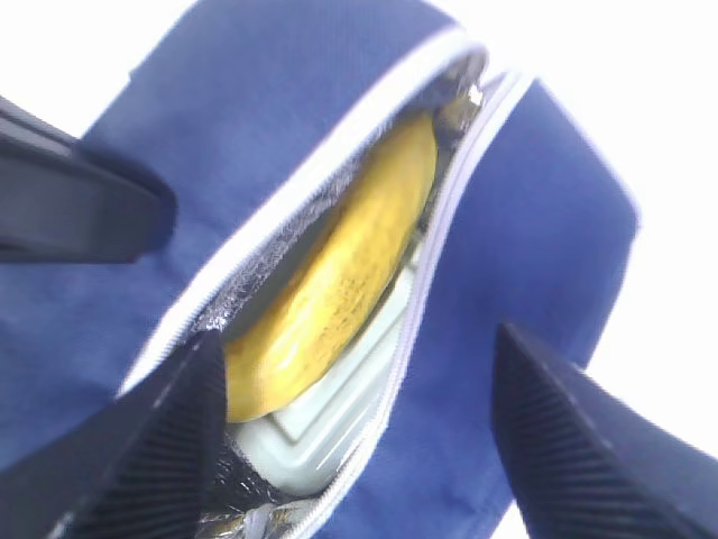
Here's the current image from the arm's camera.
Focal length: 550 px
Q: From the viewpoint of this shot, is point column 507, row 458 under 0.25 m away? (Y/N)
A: Y.
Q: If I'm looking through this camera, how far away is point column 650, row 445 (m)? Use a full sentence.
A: Point column 650, row 445 has a depth from the camera of 0.075 m.
